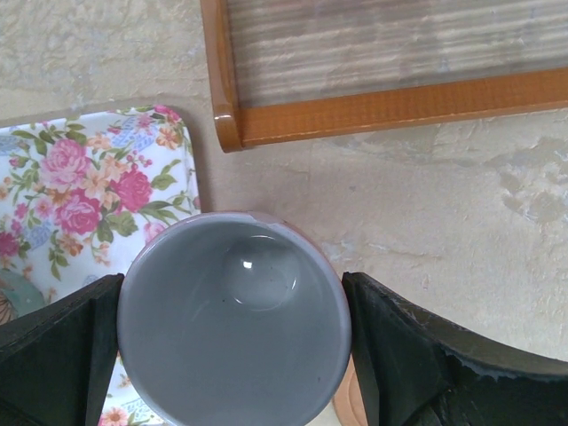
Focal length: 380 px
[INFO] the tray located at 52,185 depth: 24 centimeters
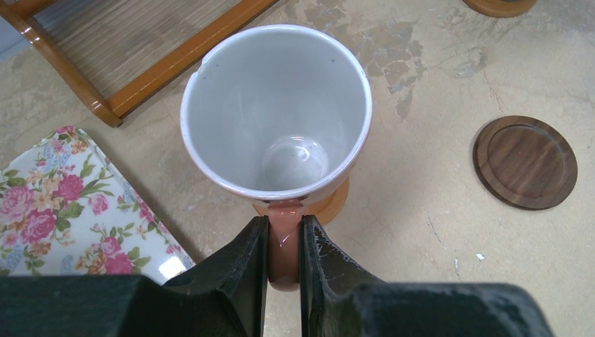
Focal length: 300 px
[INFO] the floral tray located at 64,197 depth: 27 centimeters
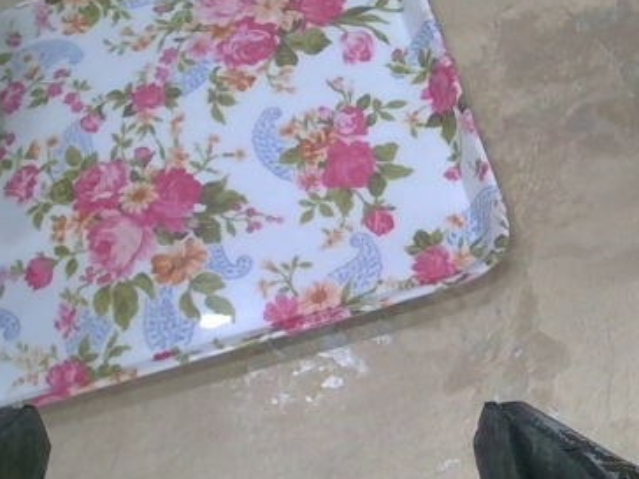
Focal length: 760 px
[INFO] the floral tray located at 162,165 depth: 35 centimeters
